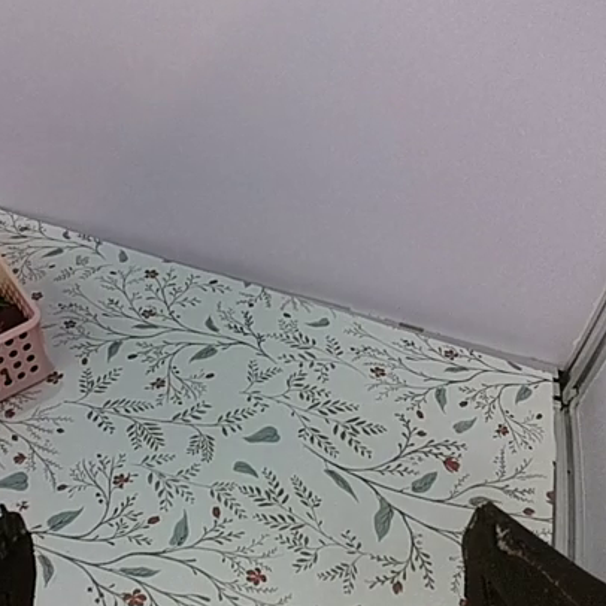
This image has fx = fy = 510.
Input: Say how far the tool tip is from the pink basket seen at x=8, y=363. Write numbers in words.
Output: sixteen inches
